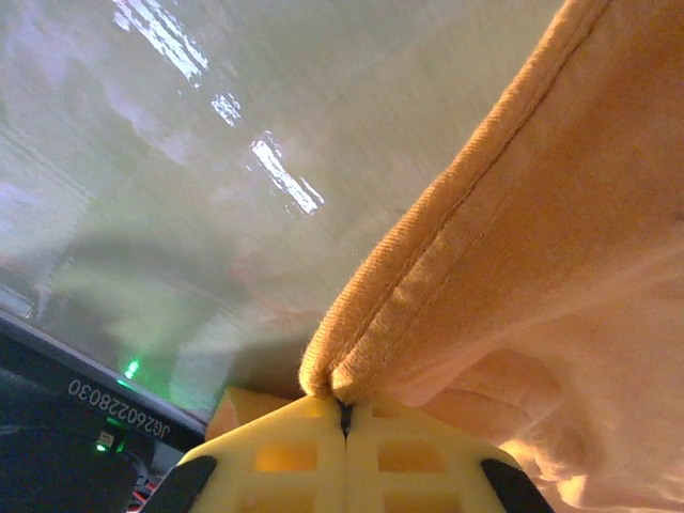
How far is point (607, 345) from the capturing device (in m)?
0.150

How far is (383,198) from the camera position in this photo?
11.0 centimetres

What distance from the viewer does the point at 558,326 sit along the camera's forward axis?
14.2 centimetres

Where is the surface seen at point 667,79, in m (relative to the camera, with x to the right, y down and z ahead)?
(0.070, -0.038, 0.089)

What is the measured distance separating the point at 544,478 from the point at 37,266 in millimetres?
221

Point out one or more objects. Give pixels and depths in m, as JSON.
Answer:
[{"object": "folded hem", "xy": [428, 278], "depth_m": 0.089}]

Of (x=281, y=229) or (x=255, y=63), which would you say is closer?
(x=255, y=63)

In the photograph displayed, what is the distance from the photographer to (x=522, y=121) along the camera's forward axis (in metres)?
0.088

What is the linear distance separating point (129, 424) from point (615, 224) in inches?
7.41

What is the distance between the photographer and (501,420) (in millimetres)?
158

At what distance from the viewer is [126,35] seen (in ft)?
0.274

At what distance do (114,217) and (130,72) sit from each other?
0.041m

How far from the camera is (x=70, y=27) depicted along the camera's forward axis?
3.24 inches

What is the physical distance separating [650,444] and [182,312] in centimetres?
21.9

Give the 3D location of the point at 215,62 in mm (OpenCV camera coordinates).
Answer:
(-27, -41, 87)

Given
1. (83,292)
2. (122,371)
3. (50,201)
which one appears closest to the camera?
(50,201)

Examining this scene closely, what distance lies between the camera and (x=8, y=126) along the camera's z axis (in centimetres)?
9.5

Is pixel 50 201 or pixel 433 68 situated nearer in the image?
pixel 433 68
